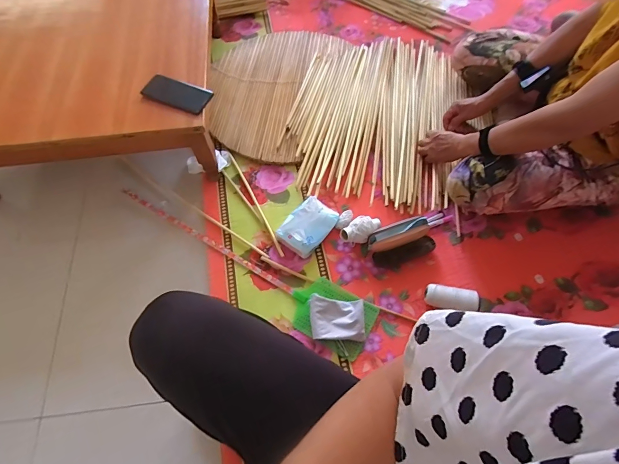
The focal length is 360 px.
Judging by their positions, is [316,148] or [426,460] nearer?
[426,460]

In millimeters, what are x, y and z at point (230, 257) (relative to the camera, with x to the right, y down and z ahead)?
(-195, 63, 888)

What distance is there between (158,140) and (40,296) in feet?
1.991

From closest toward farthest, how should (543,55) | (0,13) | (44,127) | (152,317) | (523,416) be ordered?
(523,416), (152,317), (44,127), (543,55), (0,13)

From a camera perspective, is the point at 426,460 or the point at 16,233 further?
the point at 16,233

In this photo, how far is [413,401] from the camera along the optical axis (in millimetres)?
287

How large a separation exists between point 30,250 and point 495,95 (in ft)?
4.424

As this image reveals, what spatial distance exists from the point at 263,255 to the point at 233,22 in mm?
915

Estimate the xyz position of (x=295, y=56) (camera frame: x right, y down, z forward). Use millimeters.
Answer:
(-48, -582, 1191)

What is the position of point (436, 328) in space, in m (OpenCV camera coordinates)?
(0.098, 0.075, 0.283)

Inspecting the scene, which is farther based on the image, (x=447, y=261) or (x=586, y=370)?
(x=447, y=261)

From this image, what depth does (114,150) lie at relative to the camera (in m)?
0.812

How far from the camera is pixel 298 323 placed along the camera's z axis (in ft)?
2.643

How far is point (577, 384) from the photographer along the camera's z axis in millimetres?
174

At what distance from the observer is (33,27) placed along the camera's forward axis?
955mm

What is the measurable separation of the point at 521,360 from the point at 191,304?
310mm

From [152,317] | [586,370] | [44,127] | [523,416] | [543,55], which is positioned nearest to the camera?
[586,370]

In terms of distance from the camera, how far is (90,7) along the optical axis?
99.8 cm

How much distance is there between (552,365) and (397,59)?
1189 mm

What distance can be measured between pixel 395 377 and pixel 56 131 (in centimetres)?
86.6

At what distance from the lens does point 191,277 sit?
2.863ft

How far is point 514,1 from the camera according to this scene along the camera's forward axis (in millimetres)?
1354

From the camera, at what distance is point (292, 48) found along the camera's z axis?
120.9 centimetres
